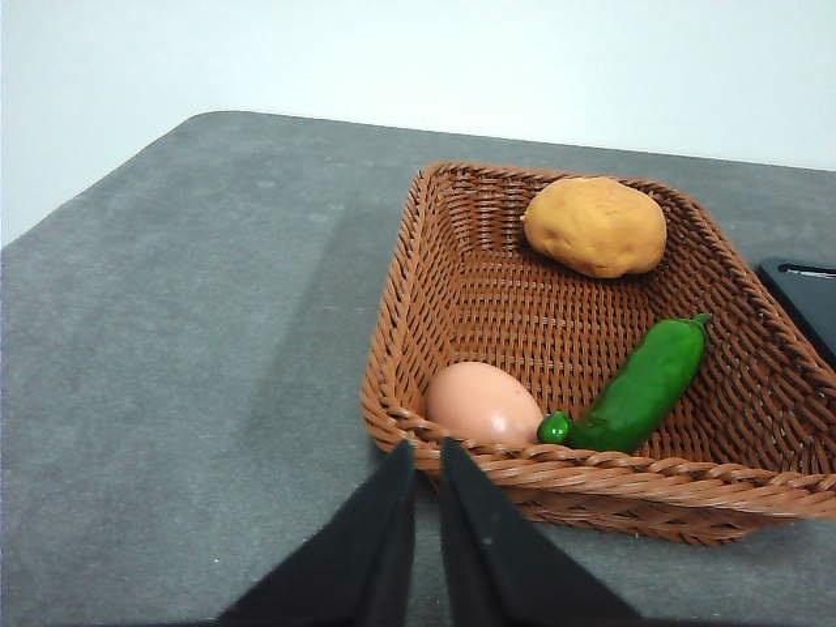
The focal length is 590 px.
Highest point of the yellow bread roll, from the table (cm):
7
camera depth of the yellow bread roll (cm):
37
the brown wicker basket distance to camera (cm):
27
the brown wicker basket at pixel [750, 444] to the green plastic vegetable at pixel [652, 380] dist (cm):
5
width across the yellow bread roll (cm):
6
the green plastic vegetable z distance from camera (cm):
28
